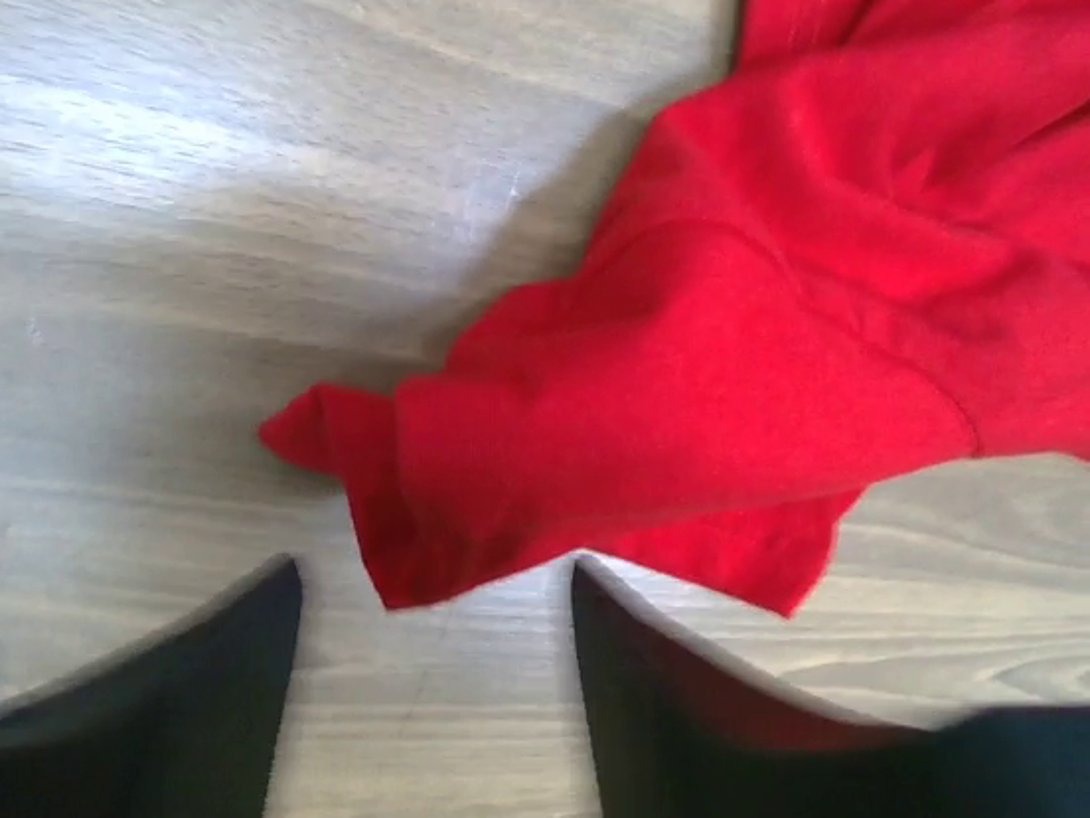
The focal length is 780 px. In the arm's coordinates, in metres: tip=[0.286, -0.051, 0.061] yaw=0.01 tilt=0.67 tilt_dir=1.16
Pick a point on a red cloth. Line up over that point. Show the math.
Red cloth: at (828, 291)
Spot straight below the gripper: (430, 571)
Gap right in the image ≈ 0.099 m
Gap up in the image ≈ 0.050 m
Image right, in the arm's axes = (cos(yaw), sin(yaw)) = (cos(0.01), sin(0.01)) = (1.000, 0.010)
Image up, in the arm's axes = (-sin(yaw), cos(yaw)) = (-0.010, 1.000)
Move = gap right × image right + gap up × image up = 0.099 × (1.000, 0.010) + 0.050 × (-0.010, 1.000) = (0.099, 0.051) m
Target = tip + move = (0.286, -0.051) + (0.099, 0.051) = (0.385, 0.000) m
Length of the move = √(0.099² + 0.051²) = 0.111 m
Lined up before moving (within 0.02 m)? 0.111 ≥ 0.02, so no
